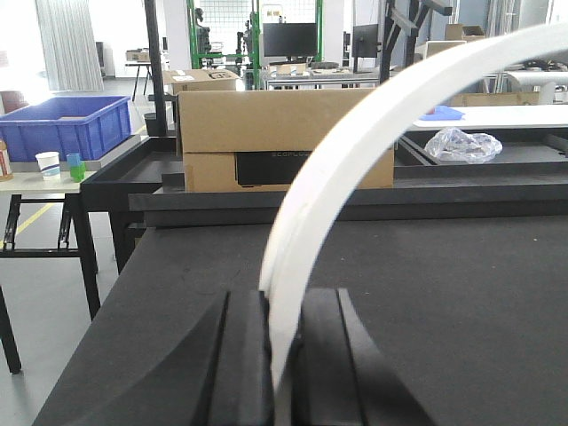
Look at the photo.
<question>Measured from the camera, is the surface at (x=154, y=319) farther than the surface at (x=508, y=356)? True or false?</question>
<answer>true</answer>
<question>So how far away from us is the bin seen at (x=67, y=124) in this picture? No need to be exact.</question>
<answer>~1399 mm</answer>
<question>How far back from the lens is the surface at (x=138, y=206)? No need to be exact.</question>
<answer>~928 mm</answer>
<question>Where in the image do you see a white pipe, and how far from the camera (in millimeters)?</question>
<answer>(x=293, y=223), 92 mm</answer>
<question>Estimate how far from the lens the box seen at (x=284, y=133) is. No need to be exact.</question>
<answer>~925 mm</answer>
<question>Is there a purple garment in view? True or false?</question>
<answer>false</answer>
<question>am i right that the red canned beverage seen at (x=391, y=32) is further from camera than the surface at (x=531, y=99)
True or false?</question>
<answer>no red canned beverage in view</answer>
